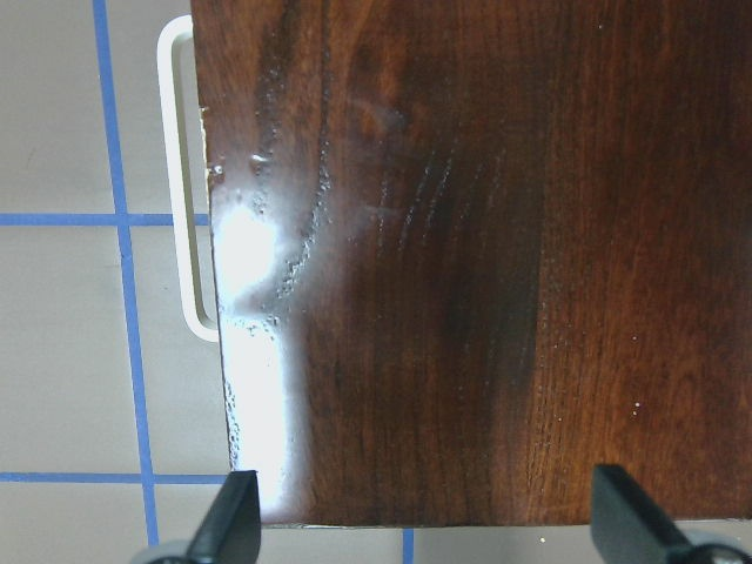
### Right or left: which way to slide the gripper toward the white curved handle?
Confirmed: left.

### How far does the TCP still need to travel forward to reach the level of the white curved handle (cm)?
Approx. 12.6 cm.

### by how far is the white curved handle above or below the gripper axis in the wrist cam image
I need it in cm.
Shift 16.9 cm up to line up.

